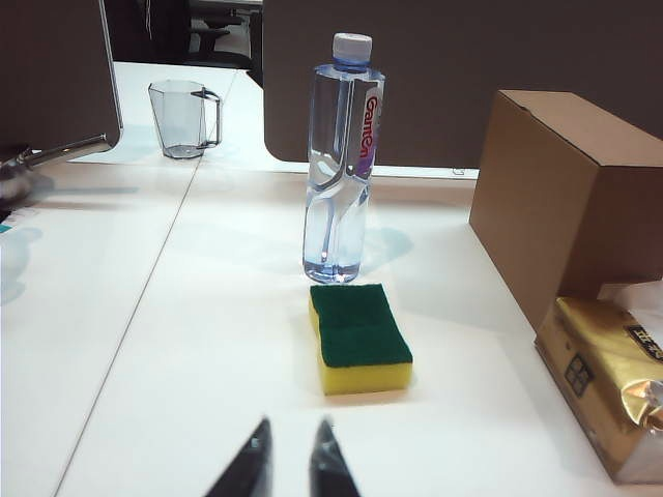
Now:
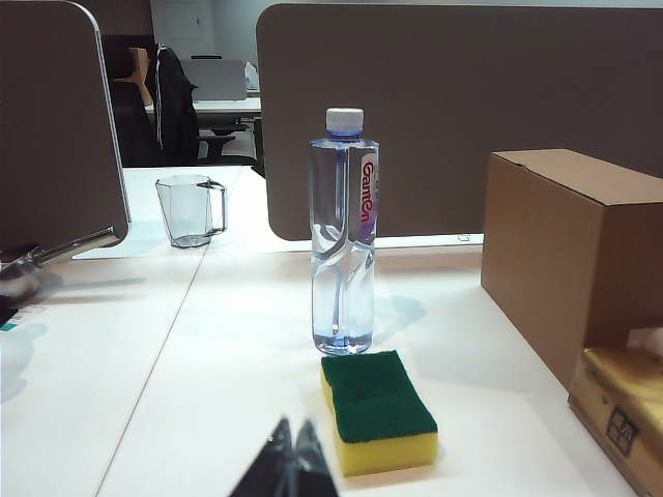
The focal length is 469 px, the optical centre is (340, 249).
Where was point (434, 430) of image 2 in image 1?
[409, 360]
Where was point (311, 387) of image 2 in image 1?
[298, 312]
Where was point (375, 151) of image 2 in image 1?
[380, 85]
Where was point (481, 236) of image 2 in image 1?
[475, 172]
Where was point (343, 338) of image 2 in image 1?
[332, 266]
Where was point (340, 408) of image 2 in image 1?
[325, 335]
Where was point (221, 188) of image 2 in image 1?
[216, 99]
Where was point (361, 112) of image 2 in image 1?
[369, 40]
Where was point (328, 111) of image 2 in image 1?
[336, 36]
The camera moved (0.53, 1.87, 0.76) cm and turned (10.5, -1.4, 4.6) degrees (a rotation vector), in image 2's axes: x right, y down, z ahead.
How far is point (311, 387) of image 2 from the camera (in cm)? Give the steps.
Match in image 1: (298, 312)
Lens distortion: small
Corrected for the turn = (298, 312) rotated by (-10.5, 1.4, -4.6) degrees = (317, 405)
Disparity in y = 405 - 387 = 18 px
Pixels from centre = 405 - 249 = 156 px
Depth = (focal length * move down - pixels from centre * move ahead) / disparity = (469 * 1.87 - 156 * 0.76) / 18 = (877.03 - 118.56) / 18 = 758.47 / 18 = 42.1 cm
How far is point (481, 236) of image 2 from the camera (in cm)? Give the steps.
Match in image 1: (475, 172)
Lens distortion: small
Corrected for the turn = (475, 172) rotated by (-10.5, 1.4, -4.6) degrees = (482, 247)
Disparity in y = 247 - 236 = 11 px
Pixels from centre = 247 - 249 = -2 px
Depth = (focal length * move down - pixels from centre * move ahead) / disparity = (469 * 1.87 - (-2) * 0.76) / 11 = (877.03 - (-1.52)) / 11 = 878.55 / 11 = 79.9 cm
